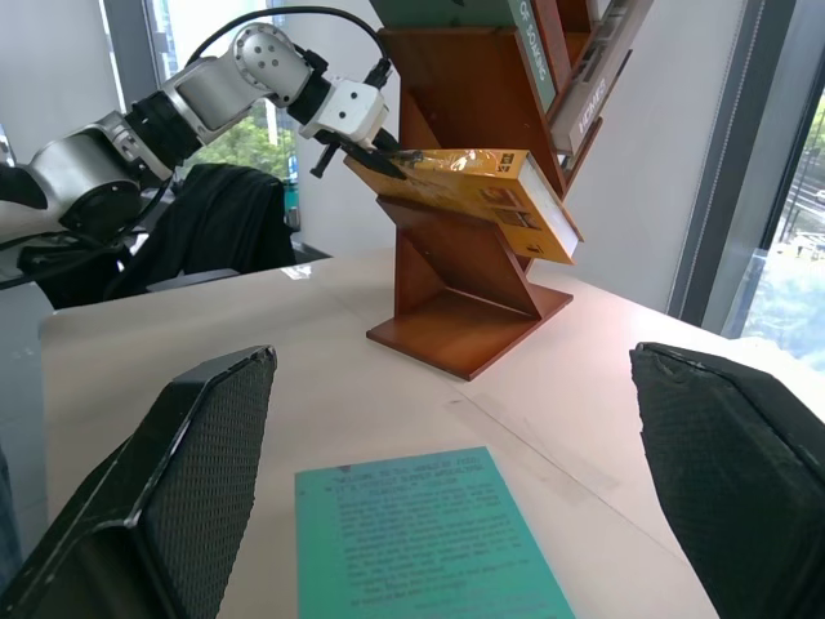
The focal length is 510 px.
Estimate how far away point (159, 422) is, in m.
0.069
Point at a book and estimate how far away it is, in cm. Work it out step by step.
Pixel: (419, 535)
Opposite edges: (297, 533), (530, 533)
Size in pixels = 530 - 297 = 233 px
Actual size ≈ 16.2 cm
Depth = focal length * actual size / size in pixels = 510 * 16.2 / 233 = 35.5 cm
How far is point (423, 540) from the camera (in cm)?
34.7
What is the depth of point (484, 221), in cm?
51.5
